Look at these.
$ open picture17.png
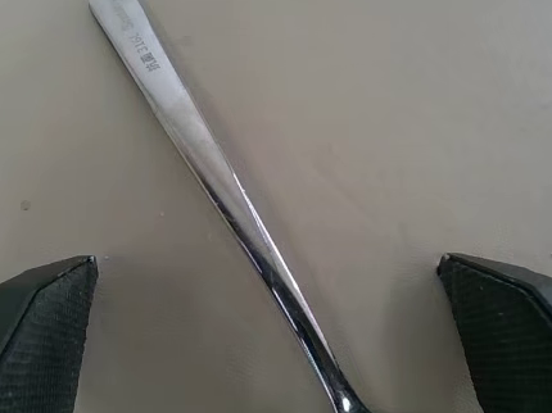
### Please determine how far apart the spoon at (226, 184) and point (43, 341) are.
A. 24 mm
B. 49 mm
B.

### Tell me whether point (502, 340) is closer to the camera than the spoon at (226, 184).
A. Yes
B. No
A.

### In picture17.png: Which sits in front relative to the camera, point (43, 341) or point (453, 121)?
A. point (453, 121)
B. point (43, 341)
B.

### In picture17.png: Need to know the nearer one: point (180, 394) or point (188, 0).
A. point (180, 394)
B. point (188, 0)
A.

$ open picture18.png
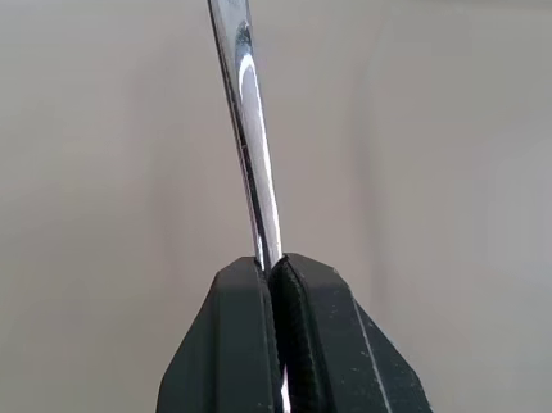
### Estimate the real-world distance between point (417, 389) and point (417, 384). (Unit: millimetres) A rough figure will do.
1 mm.

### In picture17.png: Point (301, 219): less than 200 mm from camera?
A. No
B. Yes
B.

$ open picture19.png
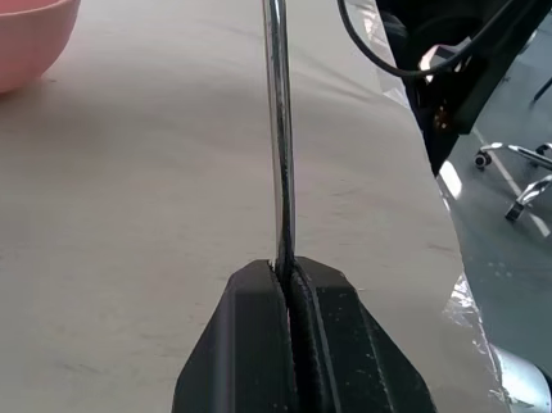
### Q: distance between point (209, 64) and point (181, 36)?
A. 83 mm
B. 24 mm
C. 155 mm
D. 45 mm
D.

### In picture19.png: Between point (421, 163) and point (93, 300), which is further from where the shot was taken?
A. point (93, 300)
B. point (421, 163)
B.

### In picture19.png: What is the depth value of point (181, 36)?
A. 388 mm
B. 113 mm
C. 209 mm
A.

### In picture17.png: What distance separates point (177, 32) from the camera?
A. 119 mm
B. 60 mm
A.

